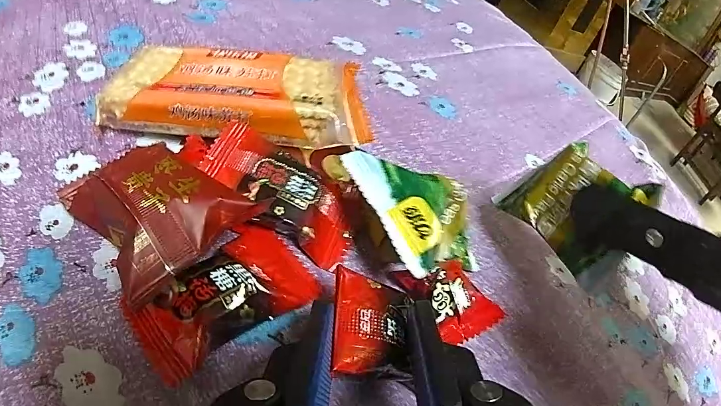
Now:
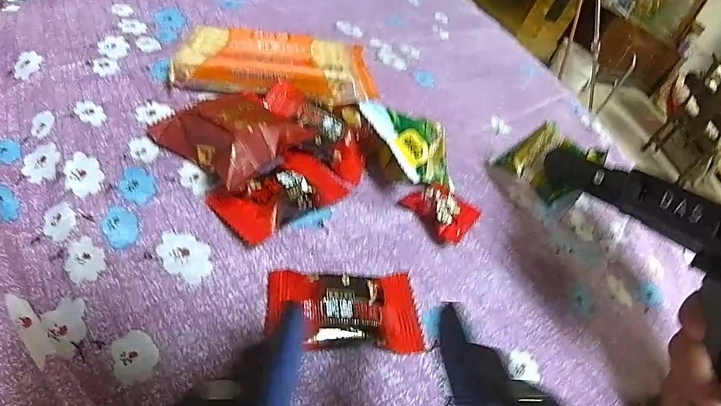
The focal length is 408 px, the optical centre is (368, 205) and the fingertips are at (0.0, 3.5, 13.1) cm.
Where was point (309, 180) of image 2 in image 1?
[261, 273]
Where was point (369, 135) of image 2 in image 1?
[357, 199]
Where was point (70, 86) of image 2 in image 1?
out of view
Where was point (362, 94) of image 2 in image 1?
[349, 137]
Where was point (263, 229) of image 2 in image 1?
[186, 354]
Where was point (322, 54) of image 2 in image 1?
[298, 79]
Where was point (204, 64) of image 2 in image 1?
[137, 99]
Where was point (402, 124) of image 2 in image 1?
[403, 184]
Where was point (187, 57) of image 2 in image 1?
[117, 91]
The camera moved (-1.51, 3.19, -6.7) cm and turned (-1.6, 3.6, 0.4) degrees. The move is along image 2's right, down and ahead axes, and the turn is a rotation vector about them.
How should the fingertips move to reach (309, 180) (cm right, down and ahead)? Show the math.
In image 1: (261, 273)
Lens distortion: small
With the camera's turn undone = (261, 273) rotated by (1.6, -3.6, -0.4) degrees = (234, 263)
Shift in y = 263 - 180 = 83 px
Pixels from centre = 263 - 205 = 58 px
Depth = (focal length × move down - pixels from centre × move ahead) / shift = (408 × 3.19 - 58 × (-6.7)) / 83 = (1301.52 - (-388.6)) / 83 = 1690.12 / 83 = 20.4 cm
Right of the camera = (x - centre x) × depth / focal length = (309 - 368) × 20.4 / 408 = -2.9 cm
Down from the camera = (y - centre y) × depth / focal length = (180 - 205) × 20.4 / 408 = -1.2 cm
Offset = (right, down, depth) - fingertips = (-2.9, -1.2, 20.4) - (0.0, 3.5, 13.1) = (-2.9, -4.7, 7.3) cm
If I closed now, would that point be between the fingertips? no
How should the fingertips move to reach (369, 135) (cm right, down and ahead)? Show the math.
In image 1: (357, 199)
Lens distortion: small
With the camera's turn undone = (357, 199) rotated by (1.6, -3.6, -0.4) degrees = (331, 188)
Shift in y = 188 - 135 = 53 px
Pixels from centre = 188 - 205 = -17 px
Depth = (focal length × move down - pixels from centre × move ahead) / shift = (408 × 3.19 - (-17) × (-6.7)) / 53 = (1301.52 - 113.9) / 53 = 1187.62 / 53 = 22.4 cm
Right of the camera = (x - centre x) × depth / focal length = (369 - 368) × 22.4 / 408 = 0.1 cm
Down from the camera = (y - centre y) × depth / focal length = (135 - 205) × 22.4 / 408 = -3.8 cm
Offset = (right, down, depth) - fingertips = (0.1, -3.8, 22.4) - (0.0, 3.5, 13.1) = (0.1, -7.3, 9.3) cm
If I closed now, would that point be between the fingertips? no
